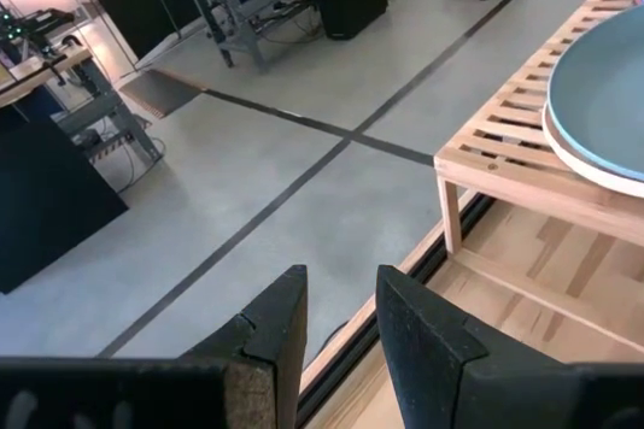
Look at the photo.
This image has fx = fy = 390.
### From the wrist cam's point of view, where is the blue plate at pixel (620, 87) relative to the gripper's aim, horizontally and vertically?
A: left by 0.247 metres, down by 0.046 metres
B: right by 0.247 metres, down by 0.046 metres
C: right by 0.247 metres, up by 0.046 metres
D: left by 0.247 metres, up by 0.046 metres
C

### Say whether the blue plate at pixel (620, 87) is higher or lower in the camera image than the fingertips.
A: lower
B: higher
B

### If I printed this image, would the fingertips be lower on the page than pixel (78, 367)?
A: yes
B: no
B

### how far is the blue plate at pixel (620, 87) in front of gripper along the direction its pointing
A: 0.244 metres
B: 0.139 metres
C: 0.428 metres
A

